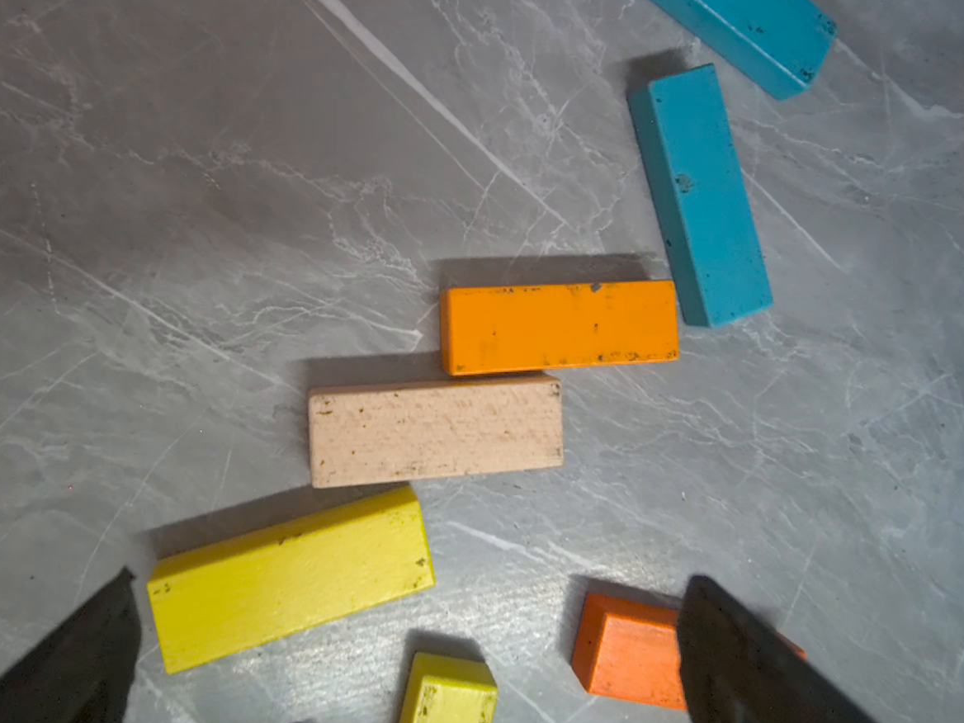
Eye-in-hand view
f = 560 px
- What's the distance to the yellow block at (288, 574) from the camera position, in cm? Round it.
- 18 cm.
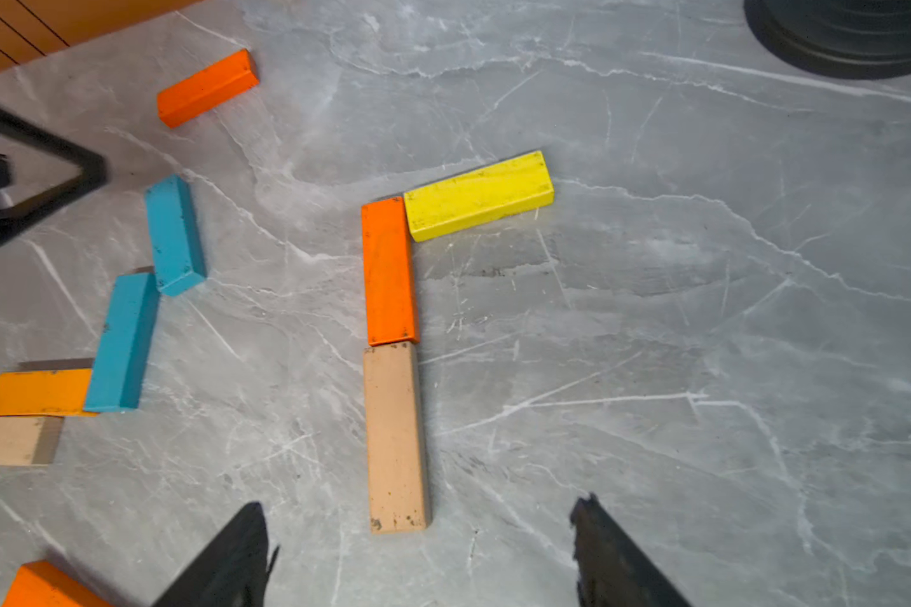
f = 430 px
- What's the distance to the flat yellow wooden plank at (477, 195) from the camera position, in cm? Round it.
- 27 cm.
